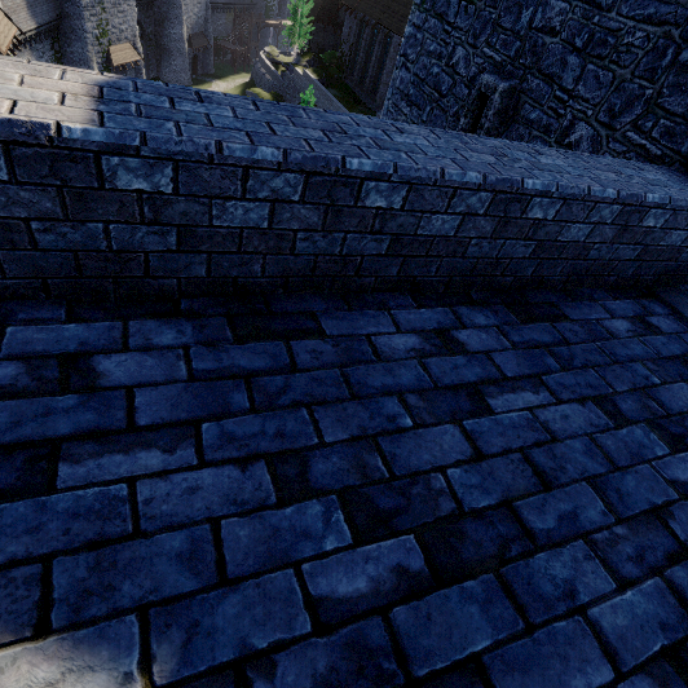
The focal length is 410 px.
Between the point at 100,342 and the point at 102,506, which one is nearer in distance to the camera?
the point at 102,506

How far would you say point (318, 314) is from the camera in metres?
3.10

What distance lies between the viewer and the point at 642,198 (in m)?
3.91

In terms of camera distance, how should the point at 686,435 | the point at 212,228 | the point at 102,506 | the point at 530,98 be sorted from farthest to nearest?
1. the point at 530,98
2. the point at 686,435
3. the point at 212,228
4. the point at 102,506

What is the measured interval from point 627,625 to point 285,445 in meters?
1.87

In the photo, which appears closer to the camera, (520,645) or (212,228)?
(520,645)

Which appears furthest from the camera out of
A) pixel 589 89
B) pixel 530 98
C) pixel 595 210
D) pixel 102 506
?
pixel 530 98

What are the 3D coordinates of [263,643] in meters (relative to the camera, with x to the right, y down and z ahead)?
(-0.31, 1.15, 1.50)

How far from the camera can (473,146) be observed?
359cm

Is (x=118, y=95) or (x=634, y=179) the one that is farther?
(x=634, y=179)

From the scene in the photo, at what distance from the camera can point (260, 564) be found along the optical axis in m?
1.72

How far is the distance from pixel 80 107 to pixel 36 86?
12.4 inches

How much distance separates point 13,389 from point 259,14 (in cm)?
8975

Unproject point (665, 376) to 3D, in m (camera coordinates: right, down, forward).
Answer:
(2.81, 0.30, 3.73)

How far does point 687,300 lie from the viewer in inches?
196

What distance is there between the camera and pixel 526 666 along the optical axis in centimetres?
170

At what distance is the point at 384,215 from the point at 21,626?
2.88 metres

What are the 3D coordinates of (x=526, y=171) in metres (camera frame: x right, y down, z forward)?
(1.45, -1.36, 3.45)

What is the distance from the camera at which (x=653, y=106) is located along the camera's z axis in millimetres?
5462

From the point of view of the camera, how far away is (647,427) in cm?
312

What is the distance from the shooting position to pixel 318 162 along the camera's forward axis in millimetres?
2560

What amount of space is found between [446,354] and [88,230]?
245 centimetres

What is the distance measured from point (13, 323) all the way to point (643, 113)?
707cm
